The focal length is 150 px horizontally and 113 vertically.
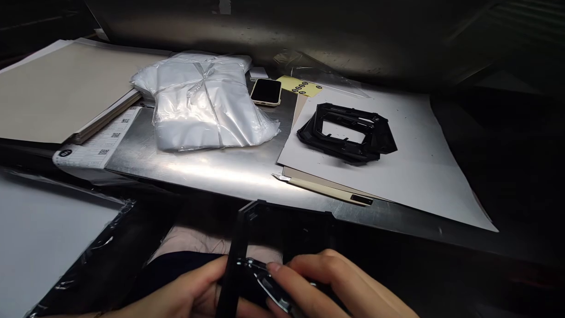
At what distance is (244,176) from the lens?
0.784 feet

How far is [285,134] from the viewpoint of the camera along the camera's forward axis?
328mm

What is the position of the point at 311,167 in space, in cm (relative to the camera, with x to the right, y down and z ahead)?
(4.7, 2.0, 29.2)

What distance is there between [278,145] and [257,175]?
0.097 m

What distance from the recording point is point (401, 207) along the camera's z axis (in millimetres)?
309

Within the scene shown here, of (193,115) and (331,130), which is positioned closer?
(193,115)

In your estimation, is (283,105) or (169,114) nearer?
(169,114)

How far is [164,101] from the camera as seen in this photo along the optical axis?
0.233 m

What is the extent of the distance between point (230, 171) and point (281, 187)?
0.091m

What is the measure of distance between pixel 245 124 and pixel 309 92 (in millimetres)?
276

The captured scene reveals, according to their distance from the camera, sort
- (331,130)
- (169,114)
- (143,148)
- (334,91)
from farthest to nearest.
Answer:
(334,91) > (331,130) > (169,114) > (143,148)

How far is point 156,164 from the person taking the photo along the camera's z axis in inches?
7.64

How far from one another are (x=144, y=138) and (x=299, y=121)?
1.104 ft

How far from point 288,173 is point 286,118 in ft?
0.597

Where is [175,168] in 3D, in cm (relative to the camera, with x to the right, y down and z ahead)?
(-17.4, 2.2, 20.3)

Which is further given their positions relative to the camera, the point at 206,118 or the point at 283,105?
the point at 283,105

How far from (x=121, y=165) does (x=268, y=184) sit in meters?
0.251

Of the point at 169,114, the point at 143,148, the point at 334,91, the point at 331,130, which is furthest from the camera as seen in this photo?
the point at 334,91

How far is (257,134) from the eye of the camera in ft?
0.903

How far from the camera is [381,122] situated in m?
0.376

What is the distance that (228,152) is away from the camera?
0.844 ft

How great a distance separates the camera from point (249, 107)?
0.302 m

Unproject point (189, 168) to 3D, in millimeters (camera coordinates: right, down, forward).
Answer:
(-152, 23, 211)
